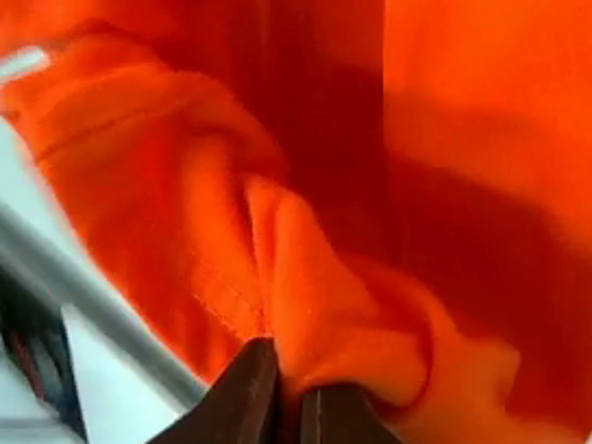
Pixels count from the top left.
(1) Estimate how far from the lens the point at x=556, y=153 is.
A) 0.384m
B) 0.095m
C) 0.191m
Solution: C) 0.191m
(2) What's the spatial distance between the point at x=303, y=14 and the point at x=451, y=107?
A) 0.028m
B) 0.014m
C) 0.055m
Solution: C) 0.055m
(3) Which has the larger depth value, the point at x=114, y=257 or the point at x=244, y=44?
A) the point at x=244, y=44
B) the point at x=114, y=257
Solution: A) the point at x=244, y=44
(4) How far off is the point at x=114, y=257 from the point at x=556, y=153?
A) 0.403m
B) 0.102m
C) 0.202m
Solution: B) 0.102m
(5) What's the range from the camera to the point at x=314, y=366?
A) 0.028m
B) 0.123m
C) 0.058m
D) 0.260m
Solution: B) 0.123m
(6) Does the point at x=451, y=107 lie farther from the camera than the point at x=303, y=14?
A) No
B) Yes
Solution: A) No
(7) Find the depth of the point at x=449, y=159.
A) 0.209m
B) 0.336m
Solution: A) 0.209m
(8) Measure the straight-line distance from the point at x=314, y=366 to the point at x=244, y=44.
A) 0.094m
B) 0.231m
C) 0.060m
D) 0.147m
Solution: D) 0.147m
